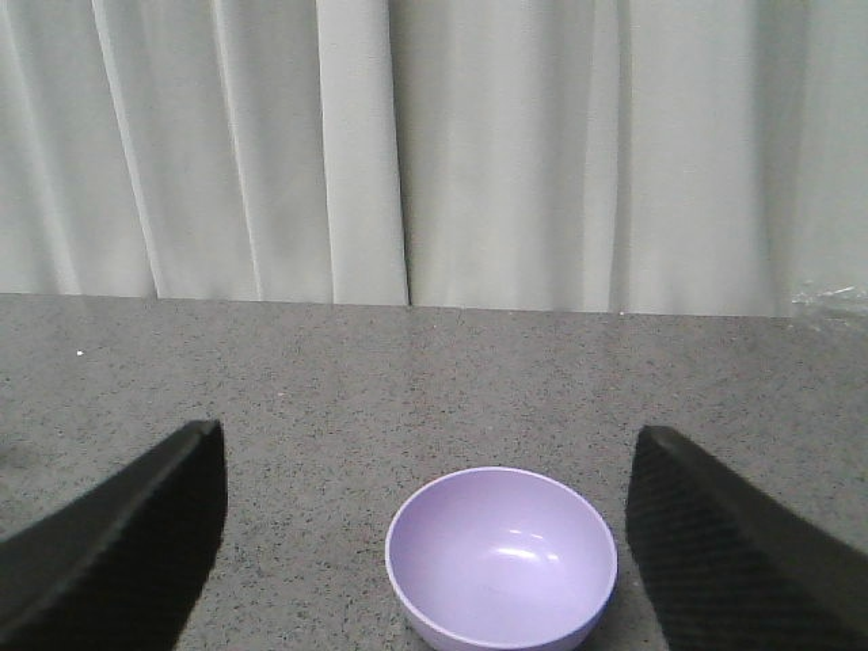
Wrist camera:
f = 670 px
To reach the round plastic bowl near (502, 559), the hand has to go right.
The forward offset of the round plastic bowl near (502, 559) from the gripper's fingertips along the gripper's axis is 0.245 metres.
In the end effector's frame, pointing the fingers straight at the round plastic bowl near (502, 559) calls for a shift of 0.047 metres to the right and 0.240 metres down.
